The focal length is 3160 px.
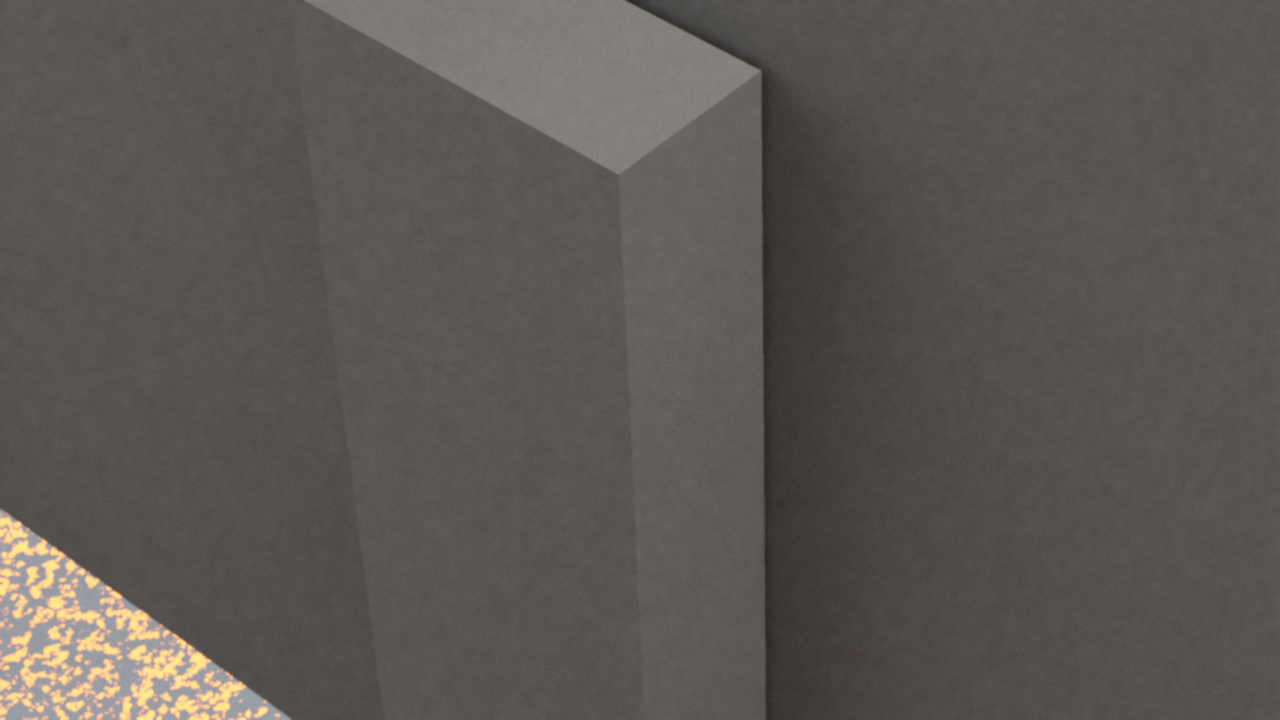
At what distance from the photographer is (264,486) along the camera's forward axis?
1.731 ft

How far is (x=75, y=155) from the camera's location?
510 mm

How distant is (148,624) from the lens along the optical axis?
0.69 m

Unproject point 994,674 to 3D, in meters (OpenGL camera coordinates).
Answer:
(0.046, -0.041, -0.410)

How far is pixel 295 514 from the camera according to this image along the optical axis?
52.5cm

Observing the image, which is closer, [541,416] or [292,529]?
[541,416]

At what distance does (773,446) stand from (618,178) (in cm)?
6.8

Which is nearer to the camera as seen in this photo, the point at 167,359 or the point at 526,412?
the point at 526,412

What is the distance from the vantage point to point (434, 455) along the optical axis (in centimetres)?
42.5

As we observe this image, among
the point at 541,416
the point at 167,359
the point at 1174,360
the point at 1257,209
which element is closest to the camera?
the point at 1257,209

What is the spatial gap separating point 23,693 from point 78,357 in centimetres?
14.9

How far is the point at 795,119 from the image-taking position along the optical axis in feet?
1.23

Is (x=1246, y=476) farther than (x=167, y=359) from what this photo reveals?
No

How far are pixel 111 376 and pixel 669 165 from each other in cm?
20.4

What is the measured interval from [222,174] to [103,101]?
27 mm

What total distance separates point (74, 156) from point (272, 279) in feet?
0.15

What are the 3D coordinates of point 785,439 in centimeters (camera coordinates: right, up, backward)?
(1.9, -1.0, -41.4)

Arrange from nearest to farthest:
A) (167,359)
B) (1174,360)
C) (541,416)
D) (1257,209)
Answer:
(1257,209) < (1174,360) < (541,416) < (167,359)

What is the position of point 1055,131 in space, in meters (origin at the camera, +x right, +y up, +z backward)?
(0.045, 0.025, -0.345)

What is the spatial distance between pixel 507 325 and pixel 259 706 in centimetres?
29.6

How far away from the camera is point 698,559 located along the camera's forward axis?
416 millimetres

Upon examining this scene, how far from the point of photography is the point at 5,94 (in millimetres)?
516

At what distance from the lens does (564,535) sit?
412 mm
